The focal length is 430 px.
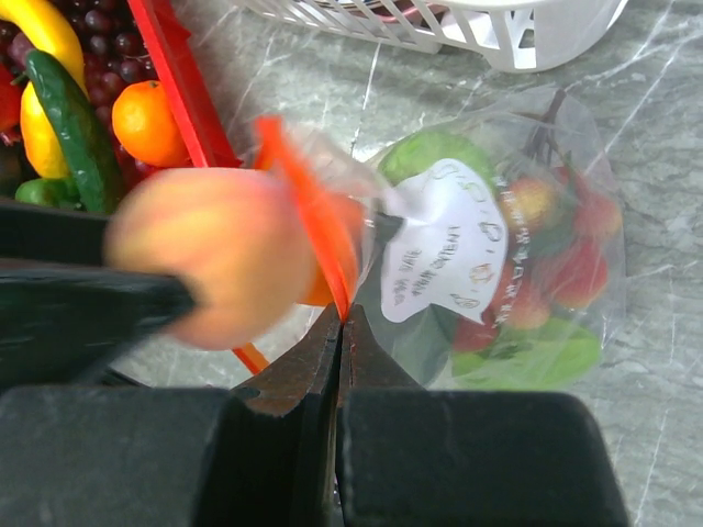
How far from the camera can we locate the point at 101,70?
41.8cm

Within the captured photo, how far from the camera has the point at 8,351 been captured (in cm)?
12.0

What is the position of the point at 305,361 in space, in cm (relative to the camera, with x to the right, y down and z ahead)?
(-1.2, 2.2, 9.3)

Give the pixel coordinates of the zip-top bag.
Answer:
[494,253]

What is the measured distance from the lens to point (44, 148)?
0.426m

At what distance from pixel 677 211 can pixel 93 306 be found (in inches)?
13.61

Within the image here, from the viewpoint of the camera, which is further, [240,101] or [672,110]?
[240,101]

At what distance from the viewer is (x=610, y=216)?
299 millimetres

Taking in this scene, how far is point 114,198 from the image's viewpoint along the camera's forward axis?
436mm

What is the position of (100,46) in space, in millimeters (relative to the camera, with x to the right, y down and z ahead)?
(-249, -206, 409)

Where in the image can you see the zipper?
[302, 203]

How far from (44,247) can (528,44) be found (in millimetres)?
330

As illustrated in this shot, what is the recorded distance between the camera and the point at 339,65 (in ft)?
1.245

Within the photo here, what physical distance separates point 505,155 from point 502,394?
11.76 inches

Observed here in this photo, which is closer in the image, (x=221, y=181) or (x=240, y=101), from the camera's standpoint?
(x=221, y=181)

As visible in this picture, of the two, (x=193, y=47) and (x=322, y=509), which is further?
(x=193, y=47)

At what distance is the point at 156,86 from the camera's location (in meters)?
0.377

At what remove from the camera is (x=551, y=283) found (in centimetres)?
28.2

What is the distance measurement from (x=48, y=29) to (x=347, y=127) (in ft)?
0.930
